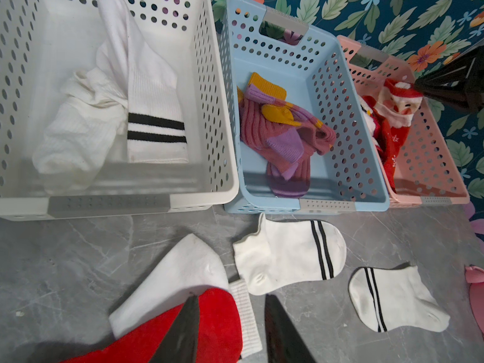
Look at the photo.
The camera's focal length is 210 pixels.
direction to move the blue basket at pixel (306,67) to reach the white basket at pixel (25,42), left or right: left
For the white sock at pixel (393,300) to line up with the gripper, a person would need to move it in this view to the left.
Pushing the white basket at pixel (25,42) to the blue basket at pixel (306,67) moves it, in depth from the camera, farther
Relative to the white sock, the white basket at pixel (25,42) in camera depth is closer.
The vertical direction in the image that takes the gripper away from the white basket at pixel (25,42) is down.
